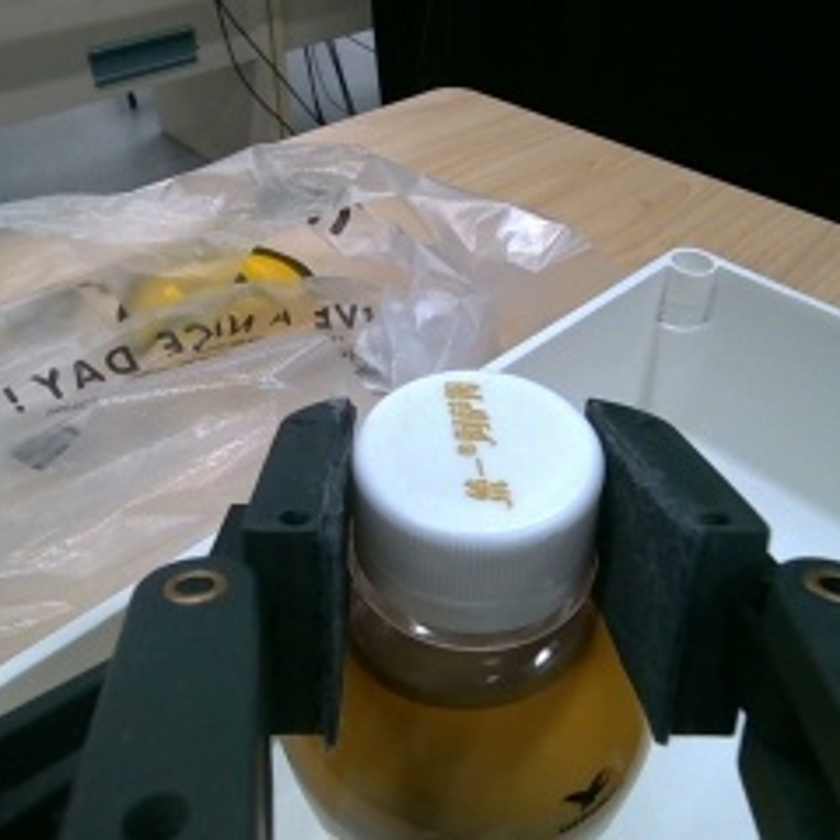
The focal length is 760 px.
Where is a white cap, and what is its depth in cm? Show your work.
Position in the image: (477, 463)
Edge pixels: (358, 502), (596, 502)
Size in pixels = 596 - 358 = 238 px
True size ~ 2.5 cm
Distance from the camera = focal length * true size / size in pixels = 760 * 2.5 / 238 = 8.0 cm
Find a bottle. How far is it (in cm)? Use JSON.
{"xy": [495, 736], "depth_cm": 8.1}
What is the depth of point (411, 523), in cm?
7.6
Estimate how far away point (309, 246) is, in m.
0.363
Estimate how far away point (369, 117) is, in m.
0.596
